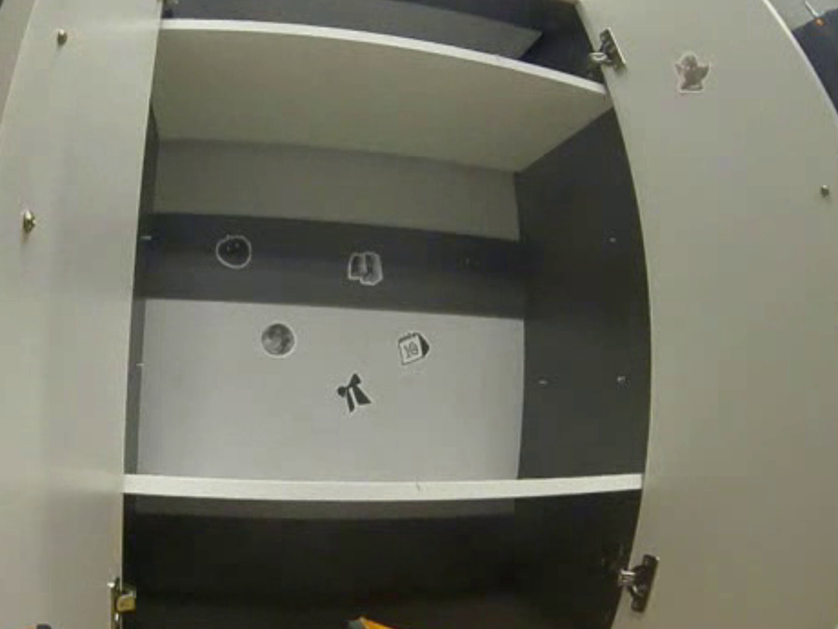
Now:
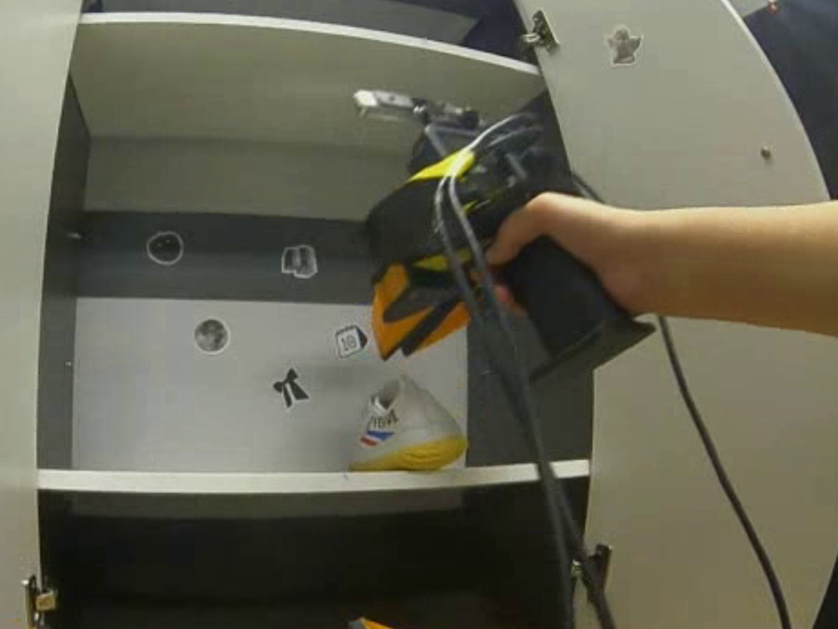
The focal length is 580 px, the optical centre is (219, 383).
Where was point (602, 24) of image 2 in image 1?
[671, 50]
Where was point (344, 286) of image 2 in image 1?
[407, 293]
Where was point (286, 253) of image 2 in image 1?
[352, 259]
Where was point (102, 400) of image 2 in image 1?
[169, 403]
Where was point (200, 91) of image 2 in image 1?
[273, 99]
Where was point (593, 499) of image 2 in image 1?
[643, 511]
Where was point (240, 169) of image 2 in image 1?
[309, 177]
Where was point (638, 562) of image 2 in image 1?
[682, 574]
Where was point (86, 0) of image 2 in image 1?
[165, 6]
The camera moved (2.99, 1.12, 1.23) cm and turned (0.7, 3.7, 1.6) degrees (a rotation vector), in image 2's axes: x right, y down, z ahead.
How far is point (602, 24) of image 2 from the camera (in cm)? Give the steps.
Match in image 1: (671, 50)
Lens distortion: too large to triangulate
Estimated depth ≈ 31.8 cm
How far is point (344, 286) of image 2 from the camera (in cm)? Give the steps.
Match in image 1: (407, 293)
Lens distortion: too large to triangulate
Estimated depth ≈ 61.4 cm
